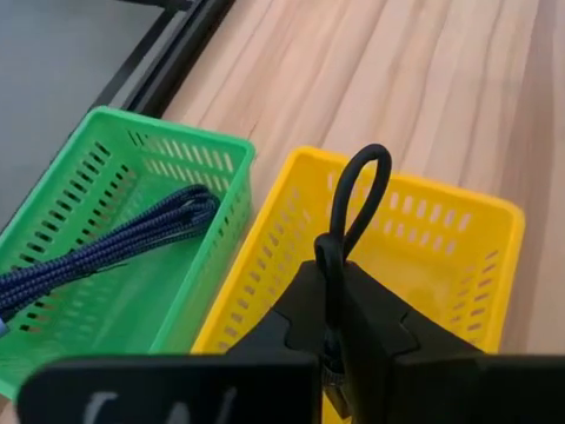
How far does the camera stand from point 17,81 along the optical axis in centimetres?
154.8

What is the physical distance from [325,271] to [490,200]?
10.8 centimetres

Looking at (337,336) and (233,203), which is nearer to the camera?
(337,336)

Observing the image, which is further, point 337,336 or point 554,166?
point 554,166

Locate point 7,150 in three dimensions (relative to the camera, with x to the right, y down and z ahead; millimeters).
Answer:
(-990, -223, 1404)

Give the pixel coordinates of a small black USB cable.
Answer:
[339,210]

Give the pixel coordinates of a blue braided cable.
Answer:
(71, 265)

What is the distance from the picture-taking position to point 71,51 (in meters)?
1.566

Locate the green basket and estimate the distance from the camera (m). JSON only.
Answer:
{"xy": [163, 280], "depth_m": 0.238}

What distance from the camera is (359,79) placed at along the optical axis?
28.5cm

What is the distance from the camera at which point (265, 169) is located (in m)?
0.265

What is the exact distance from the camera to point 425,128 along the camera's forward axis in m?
0.256

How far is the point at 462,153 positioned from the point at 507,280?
0.376 ft

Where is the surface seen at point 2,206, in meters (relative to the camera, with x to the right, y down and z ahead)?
(-0.956, -0.018, 1.331)

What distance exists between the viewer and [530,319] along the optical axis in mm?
194

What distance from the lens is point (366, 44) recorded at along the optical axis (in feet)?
0.981

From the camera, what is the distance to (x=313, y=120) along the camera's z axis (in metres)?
0.276

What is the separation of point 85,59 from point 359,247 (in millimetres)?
1660

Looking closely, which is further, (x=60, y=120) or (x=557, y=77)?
(x=60, y=120)

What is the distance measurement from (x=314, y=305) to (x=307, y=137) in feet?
0.679
